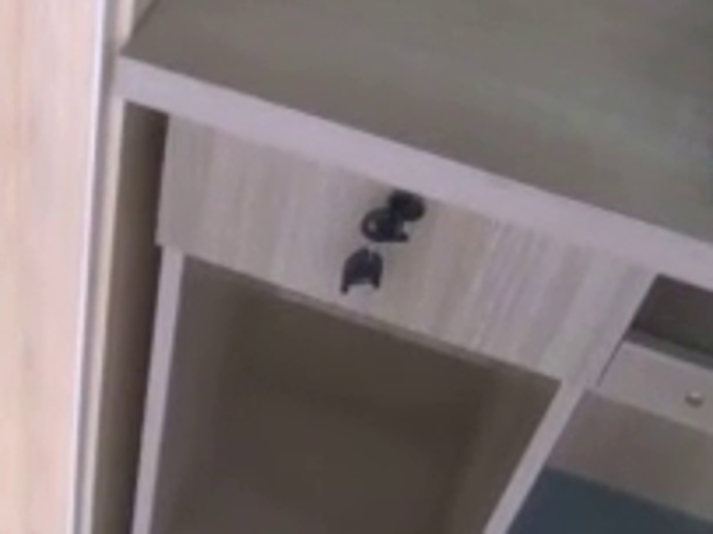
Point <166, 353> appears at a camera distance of 28.6 in.
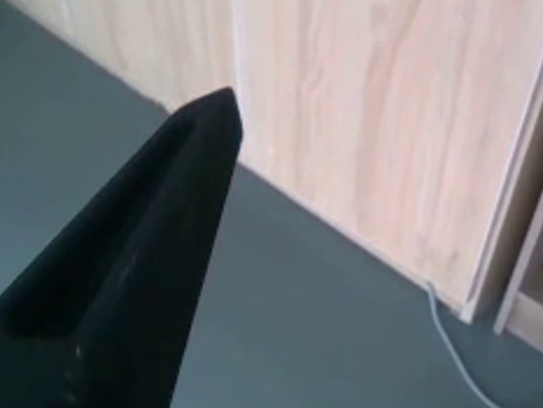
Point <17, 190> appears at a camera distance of 46.8 in.
